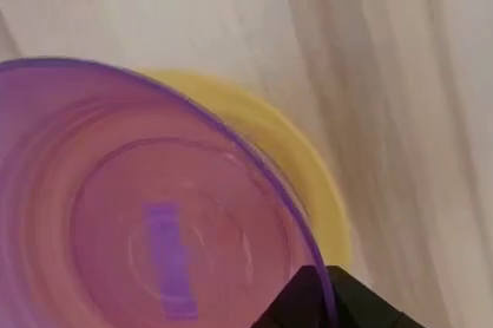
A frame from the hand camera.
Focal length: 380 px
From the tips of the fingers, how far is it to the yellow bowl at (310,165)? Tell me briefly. Around 6.3 cm to the yellow bowl at (310,165).
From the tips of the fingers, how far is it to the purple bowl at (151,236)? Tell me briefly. Around 7.1 cm to the purple bowl at (151,236).
